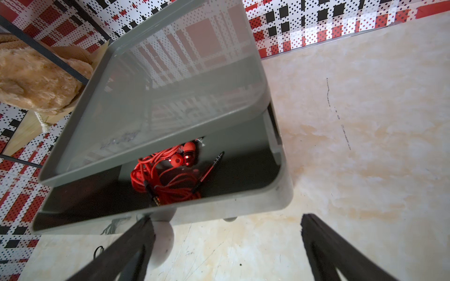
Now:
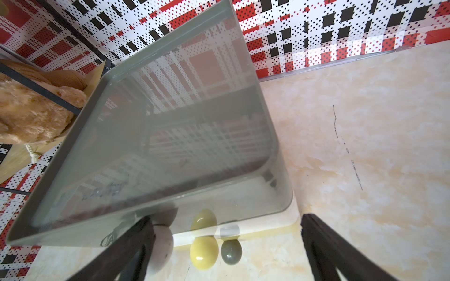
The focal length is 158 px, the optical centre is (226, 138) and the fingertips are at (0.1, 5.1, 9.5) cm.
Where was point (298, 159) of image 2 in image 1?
[292, 127]
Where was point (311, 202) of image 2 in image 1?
[303, 163]
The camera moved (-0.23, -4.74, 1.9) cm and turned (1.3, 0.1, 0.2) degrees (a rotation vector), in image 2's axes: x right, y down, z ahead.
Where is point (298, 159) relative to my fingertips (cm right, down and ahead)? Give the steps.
Same point in image 1: (292, 127)
Lens distortion: small, but non-square pixels can throw off triangulation
Estimated depth: about 27.7 cm
Right of the camera: about 12.6 cm
Down from the camera: about 3.5 cm
Offset = (right, down, depth) - fingertips = (12.6, 3.5, 27.7) - (0.1, 5.1, 9.5) = (12.5, -1.6, 18.2) cm
Between the fingers? no
